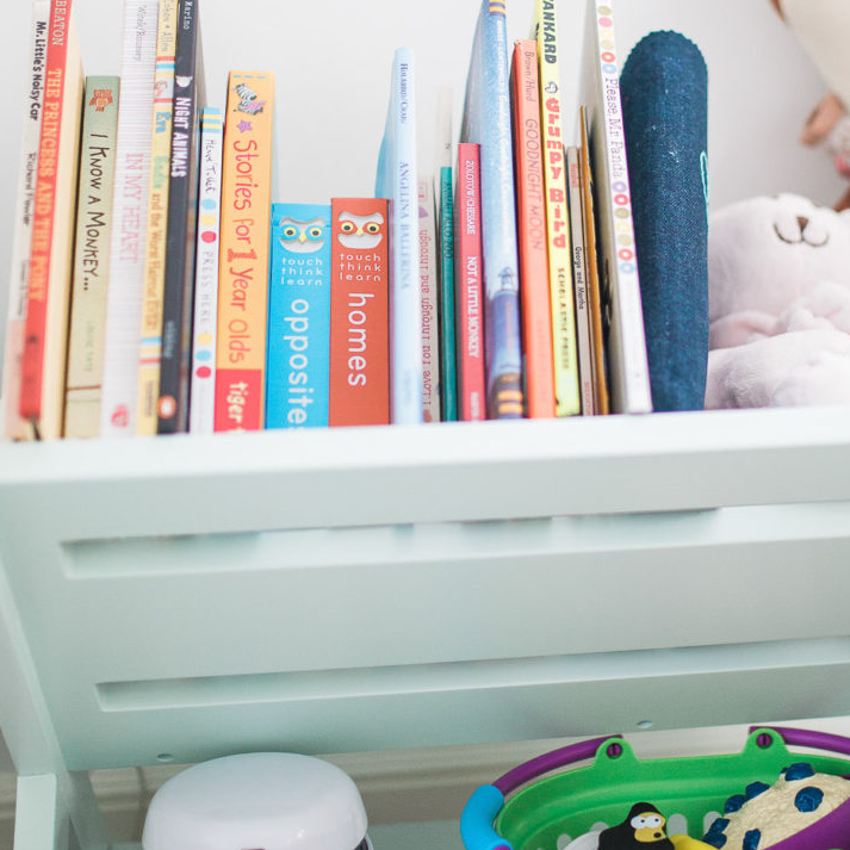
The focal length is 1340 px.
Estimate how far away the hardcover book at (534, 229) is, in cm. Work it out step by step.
Edges: (522, 40), (541, 417)
Real span ~ 23.4 cm
Apparent span = sqrt((541 - 522)**2 + (417 - 40)**2) = 377 px
Depth = focal length * real span / apparent span = 1340 * 23.4 / 377 = 83.2 cm
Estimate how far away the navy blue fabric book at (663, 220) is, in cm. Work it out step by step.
Edges: (663, 30), (663, 412)
Real span ~ 25.1 cm
Apparent span = 412 - 30 = 382 px
Depth = focal length * real span / apparent span = 1340 * 25.1 / 382 = 88.0 cm
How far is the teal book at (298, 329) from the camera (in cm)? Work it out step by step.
Edges: (300, 204), (297, 427)
Real span ~ 14.5 cm
Apparent span = sqrt((300 - 297)**2 + (427 - 204)**2) = 223 px
Depth = focal length * real span / apparent span = 1340 * 14.5 / 223 = 87.1 cm
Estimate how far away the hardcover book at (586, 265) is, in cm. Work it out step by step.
Edges: (579, 114), (599, 413)
Real span ~ 19.1 cm
Apparent span = sqrt((599 - 579)**2 + (413 - 114)**2) = 300 px
Depth = focal length * real span / apparent span = 1340 * 19.1 / 300 = 85.3 cm
